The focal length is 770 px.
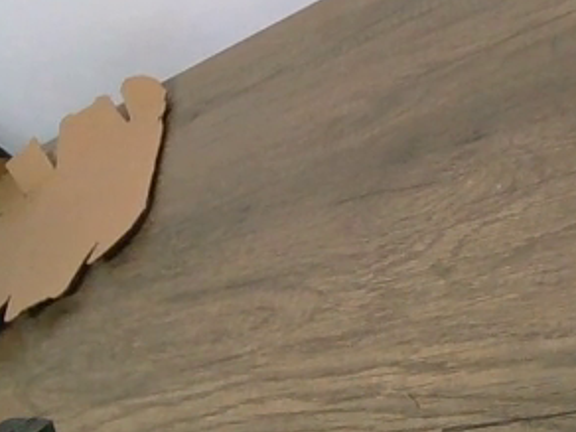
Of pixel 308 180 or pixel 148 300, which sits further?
pixel 148 300

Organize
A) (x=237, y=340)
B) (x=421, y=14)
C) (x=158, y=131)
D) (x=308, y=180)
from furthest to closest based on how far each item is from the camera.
(x=158, y=131) > (x=421, y=14) > (x=308, y=180) > (x=237, y=340)

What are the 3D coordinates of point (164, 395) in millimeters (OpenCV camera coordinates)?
(-63, 94, 423)

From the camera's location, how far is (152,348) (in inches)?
18.24

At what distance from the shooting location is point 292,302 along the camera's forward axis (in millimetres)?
396

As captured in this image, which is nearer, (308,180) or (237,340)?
(237,340)

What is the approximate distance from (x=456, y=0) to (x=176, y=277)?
0.250 meters

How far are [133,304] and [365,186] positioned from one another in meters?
0.185

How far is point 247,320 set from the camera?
41.4cm

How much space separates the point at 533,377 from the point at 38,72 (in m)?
0.731

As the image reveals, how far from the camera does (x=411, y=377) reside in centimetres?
30.8

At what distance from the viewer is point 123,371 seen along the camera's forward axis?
470 millimetres

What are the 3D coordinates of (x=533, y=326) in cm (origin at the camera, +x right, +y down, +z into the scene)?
(9.2, 4.2, 28.0)

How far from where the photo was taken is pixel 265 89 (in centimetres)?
59.6

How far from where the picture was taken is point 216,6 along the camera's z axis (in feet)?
2.384

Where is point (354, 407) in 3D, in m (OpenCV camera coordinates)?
(0.028, 0.079, 0.320)

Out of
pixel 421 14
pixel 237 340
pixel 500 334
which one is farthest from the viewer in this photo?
pixel 421 14

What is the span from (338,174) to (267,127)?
0.398ft

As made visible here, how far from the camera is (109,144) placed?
741 mm

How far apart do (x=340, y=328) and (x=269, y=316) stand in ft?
0.184

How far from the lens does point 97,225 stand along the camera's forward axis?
631mm

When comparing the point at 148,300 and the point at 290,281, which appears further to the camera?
the point at 148,300

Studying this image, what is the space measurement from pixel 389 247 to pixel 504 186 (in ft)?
0.209
